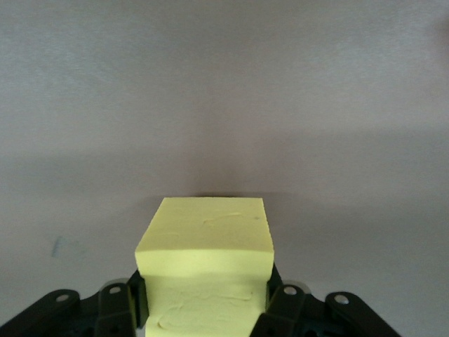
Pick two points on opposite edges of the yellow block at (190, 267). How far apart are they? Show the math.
Physical size ~ 6.2 cm
Edge pixels: (137, 267), (271, 267)
Size in pixels = 271 - 137 = 134 px
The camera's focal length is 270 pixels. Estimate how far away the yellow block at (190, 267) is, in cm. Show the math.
Depth = focal length * physical size / size in pixels = 270 * 6.2 / 134 = 12.5 cm
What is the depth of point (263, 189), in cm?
19.6
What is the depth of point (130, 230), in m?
0.205
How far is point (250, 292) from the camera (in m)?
0.130
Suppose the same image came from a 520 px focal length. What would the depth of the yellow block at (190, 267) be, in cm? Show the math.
Depth = focal length * physical size / size in pixels = 520 * 6.2 / 134 = 24.1 cm
